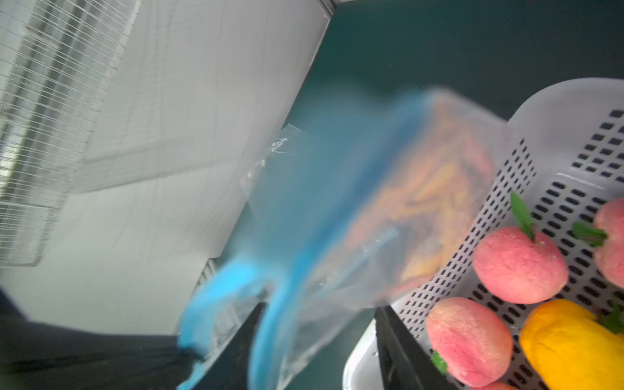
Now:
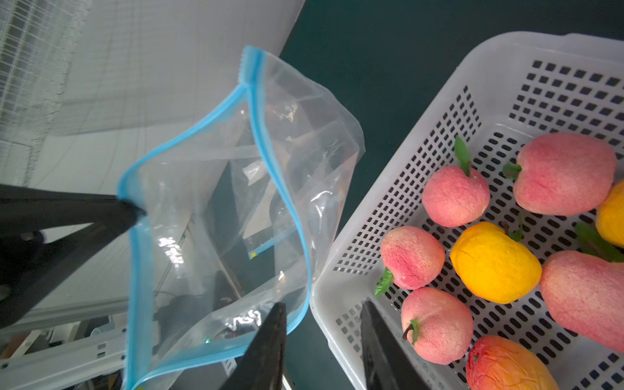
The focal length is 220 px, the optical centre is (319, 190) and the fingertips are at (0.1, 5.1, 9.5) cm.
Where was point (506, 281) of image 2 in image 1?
out of view
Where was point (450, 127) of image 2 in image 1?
[504, 183]
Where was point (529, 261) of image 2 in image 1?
out of view
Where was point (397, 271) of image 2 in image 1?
[455, 364]
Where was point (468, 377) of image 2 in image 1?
out of view
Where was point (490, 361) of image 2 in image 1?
out of view
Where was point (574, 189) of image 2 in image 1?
out of view
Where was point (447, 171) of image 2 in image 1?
[506, 237]
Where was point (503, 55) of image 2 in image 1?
[571, 104]
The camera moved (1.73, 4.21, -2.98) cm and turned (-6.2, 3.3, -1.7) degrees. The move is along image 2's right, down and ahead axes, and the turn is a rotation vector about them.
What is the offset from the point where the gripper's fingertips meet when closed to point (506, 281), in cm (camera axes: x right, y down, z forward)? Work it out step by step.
In image 1: out of view, so can't triangulate
Estimated depth ≈ 20.2 cm
Right of the camera ≈ 17.2 cm
Down from the camera ≈ 7.8 cm
From the fingertips = (right, down, depth) - fingertips = (17.2, 7.8, 20.2) - (0.1, 5.1, 9.5) = (17.1, 2.7, 10.7) cm
Between the fingers? no
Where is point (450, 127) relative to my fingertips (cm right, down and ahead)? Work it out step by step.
In image 1: (504, 183)
Lens distortion: small, but non-square pixels can throw off triangulation
Estimated depth ≈ 24.5 cm
Right of the camera ≈ 14.7 cm
Down from the camera ≈ -6.6 cm
From the fingertips = (right, down, depth) - fingertips = (14.7, -6.6, 24.5) - (0.1, 5.1, 9.5) = (14.6, -11.7, 15.0) cm
Between the fingers? no
